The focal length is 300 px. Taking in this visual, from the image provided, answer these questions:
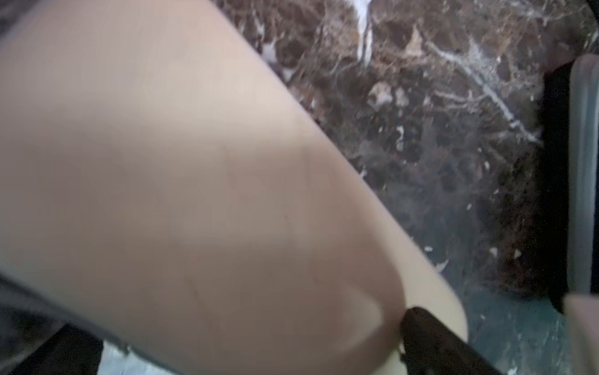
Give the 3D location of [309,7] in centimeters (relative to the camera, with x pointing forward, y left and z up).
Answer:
(13.2, -0.4, 7.6)

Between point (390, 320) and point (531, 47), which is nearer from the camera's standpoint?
point (390, 320)

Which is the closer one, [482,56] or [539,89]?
[482,56]

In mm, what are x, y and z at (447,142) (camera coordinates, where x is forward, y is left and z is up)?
(196, -85, 26)

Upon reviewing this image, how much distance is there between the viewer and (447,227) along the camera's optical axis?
0.203 meters

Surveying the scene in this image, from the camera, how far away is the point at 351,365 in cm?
10.8

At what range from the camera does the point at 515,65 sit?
0.226 m

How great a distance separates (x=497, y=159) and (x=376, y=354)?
0.556 ft

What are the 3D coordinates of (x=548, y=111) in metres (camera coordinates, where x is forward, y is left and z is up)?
(0.248, -0.175, 0.054)

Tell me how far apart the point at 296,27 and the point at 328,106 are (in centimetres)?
3.7

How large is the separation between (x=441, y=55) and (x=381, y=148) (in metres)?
0.068

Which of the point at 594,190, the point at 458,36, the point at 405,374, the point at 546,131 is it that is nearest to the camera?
the point at 405,374

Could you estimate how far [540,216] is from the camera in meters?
0.263

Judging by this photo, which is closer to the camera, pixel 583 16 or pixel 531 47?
pixel 531 47

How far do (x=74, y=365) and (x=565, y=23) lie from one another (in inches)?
14.04

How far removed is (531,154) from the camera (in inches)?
9.77

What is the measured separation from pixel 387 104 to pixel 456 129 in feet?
0.190

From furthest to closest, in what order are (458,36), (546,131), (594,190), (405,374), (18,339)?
1. (546,131)
2. (594,190)
3. (458,36)
4. (405,374)
5. (18,339)

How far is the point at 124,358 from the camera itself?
0.354 feet

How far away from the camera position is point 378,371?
0.112 metres

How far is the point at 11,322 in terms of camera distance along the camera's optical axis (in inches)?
3.41

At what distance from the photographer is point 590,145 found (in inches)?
8.90
